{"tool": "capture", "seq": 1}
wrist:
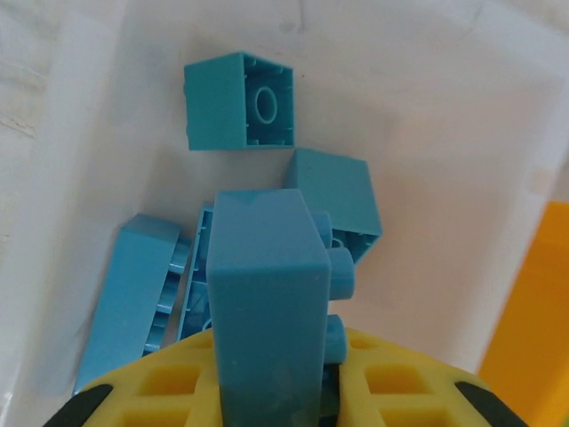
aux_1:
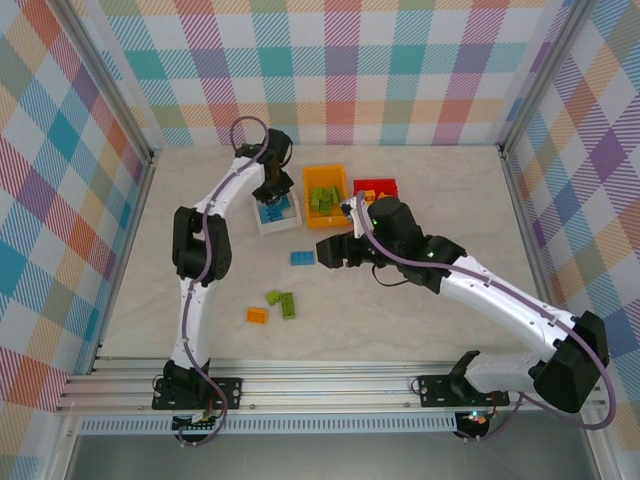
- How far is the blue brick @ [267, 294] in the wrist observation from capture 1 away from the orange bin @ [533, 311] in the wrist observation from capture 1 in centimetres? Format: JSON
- {"estimate_cm": 11.3}
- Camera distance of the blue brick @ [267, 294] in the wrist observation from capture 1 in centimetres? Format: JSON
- {"estimate_cm": 5.6}
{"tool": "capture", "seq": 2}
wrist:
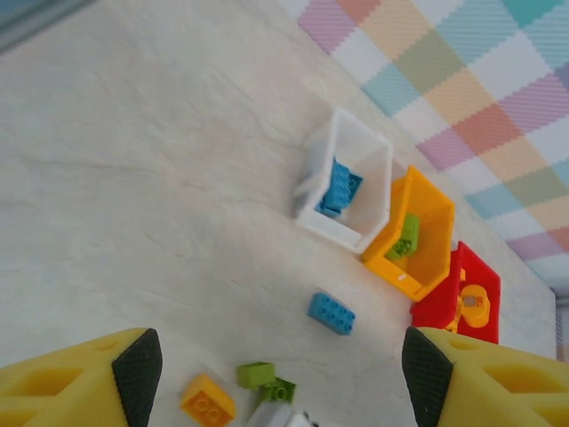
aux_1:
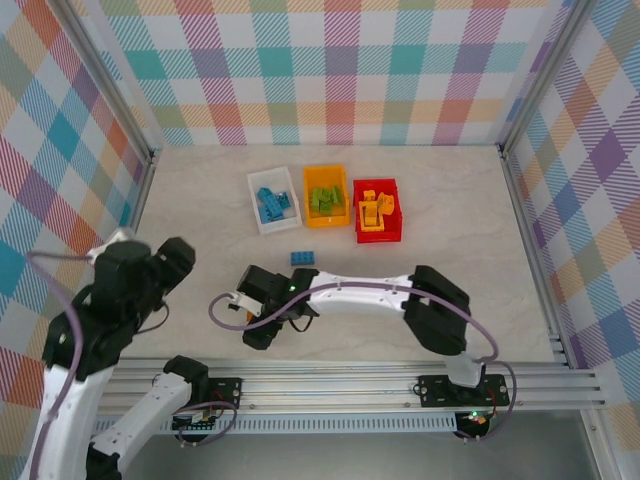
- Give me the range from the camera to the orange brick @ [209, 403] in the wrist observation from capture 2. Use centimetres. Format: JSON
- {"estimate_cm": 34.3}
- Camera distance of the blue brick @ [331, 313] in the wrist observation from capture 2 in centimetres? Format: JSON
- {"estimate_cm": 46.0}
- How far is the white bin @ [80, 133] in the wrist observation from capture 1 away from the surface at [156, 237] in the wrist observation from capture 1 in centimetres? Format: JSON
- {"estimate_cm": 5.8}
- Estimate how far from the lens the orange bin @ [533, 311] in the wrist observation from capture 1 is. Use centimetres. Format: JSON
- {"estimate_cm": 12.0}
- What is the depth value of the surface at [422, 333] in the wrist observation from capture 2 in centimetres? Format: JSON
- {"estimate_cm": 8.2}
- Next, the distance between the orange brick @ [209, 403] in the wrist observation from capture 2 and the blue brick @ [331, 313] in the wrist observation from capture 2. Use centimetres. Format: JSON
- {"estimate_cm": 18.9}
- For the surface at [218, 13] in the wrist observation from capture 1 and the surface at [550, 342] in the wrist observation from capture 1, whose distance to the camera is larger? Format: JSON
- {"estimate": "surface at [218, 13] in the wrist observation from capture 1"}
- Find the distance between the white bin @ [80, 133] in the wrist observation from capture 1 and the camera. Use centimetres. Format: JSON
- {"estimate_cm": 13.9}
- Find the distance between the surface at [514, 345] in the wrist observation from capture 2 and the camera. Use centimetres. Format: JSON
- {"estimate_cm": 71.2}
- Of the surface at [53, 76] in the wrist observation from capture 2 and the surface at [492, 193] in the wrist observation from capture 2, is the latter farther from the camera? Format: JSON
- {"estimate": true}
